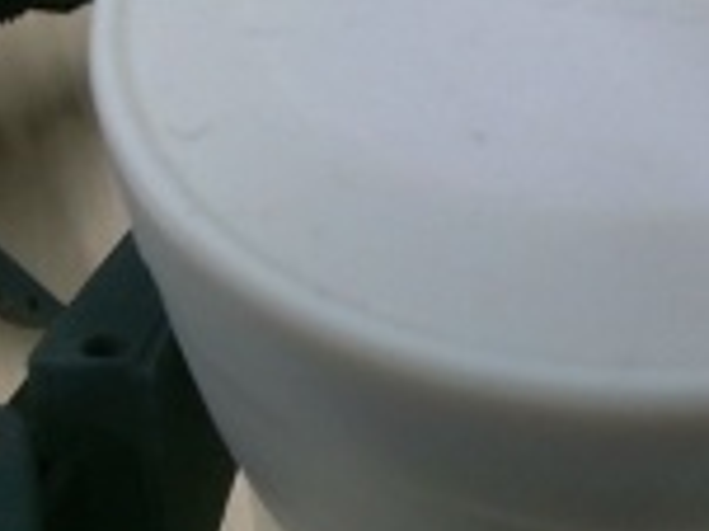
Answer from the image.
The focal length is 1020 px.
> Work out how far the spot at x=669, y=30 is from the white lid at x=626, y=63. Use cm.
approximately 0.4 cm
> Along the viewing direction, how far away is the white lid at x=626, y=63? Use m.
approximately 0.057 m
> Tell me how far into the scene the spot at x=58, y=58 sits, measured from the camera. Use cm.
approximately 37.1 cm
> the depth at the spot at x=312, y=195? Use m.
approximately 0.054 m
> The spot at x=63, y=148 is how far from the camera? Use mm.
approximately 344 mm
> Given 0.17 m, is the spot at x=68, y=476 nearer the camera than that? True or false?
true
